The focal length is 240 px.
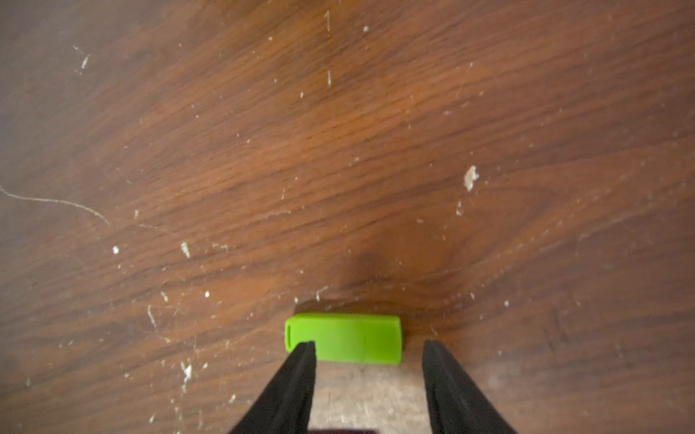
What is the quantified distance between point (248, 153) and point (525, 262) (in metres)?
0.158

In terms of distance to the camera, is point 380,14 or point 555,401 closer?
point 555,401

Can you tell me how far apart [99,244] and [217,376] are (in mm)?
128

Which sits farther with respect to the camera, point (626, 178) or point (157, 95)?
point (157, 95)

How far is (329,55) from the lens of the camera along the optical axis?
14.1 cm

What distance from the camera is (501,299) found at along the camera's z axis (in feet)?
0.359

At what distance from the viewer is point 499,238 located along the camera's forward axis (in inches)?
4.40

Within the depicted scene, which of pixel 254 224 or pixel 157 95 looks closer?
pixel 254 224

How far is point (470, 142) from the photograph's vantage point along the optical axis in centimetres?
11.8

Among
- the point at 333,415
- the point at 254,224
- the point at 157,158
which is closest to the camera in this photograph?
the point at 333,415

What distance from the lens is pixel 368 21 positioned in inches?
5.38

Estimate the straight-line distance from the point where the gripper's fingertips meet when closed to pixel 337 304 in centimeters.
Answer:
3.5

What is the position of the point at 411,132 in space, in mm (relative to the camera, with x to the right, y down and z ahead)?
(27, -42, 126)

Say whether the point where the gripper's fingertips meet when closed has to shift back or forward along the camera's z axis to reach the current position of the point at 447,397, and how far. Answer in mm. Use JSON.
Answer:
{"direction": "back", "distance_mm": 30}

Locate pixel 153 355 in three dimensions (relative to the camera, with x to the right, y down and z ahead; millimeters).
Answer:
(-131, 81, 154)

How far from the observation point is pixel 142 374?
0.155 metres

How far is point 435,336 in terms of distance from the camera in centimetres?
11.5

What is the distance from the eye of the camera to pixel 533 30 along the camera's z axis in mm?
116

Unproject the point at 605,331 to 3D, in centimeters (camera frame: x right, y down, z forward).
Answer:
(10.1, 4.3, 9.9)

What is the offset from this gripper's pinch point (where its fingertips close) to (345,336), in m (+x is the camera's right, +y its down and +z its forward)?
(-0.007, 0.002, 0.022)

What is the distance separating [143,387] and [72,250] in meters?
0.111

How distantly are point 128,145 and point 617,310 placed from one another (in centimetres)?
29.5

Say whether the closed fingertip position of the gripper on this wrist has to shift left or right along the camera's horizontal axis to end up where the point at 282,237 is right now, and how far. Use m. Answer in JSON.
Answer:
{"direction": "left", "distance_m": 0.044}

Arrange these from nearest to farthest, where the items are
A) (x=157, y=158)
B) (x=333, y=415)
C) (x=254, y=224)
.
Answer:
(x=333, y=415) < (x=254, y=224) < (x=157, y=158)

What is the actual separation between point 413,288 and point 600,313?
2.98 inches

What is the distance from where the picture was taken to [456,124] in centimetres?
12.1

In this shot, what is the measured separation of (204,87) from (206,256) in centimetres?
10.5
